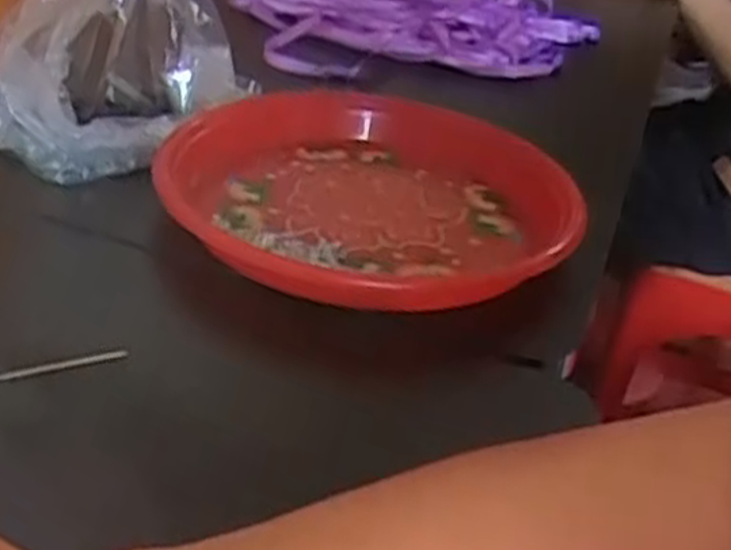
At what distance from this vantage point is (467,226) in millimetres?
586

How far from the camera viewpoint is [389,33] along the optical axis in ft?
2.71

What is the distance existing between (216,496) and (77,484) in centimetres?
5.5

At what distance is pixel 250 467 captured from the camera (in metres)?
0.40

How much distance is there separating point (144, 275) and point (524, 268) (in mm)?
197

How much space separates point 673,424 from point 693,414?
0.038 feet

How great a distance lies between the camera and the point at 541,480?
307mm

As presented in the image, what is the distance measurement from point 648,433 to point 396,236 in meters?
0.25

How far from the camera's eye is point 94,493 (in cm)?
38.7

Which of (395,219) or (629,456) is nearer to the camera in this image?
(629,456)

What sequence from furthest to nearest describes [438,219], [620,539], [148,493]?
[438,219], [148,493], [620,539]

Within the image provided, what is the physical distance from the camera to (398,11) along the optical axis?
0.88m

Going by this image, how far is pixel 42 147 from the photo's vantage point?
1.768 feet

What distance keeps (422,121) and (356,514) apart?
0.40 meters

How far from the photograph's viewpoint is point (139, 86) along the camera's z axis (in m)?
0.66

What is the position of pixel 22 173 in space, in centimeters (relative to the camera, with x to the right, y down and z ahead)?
(-20.0, -5.9, 56.9)

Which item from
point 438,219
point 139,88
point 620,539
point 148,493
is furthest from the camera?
point 139,88

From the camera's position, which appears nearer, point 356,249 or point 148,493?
point 148,493

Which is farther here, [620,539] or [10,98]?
[10,98]

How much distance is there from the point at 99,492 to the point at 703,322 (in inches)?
40.87

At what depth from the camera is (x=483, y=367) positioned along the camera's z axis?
485 mm

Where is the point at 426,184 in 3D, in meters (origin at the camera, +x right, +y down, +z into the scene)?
(0.038, -0.056, 0.617)

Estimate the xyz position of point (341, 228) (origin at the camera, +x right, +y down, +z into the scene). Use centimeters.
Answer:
(-1.4, -2.6, 55.4)
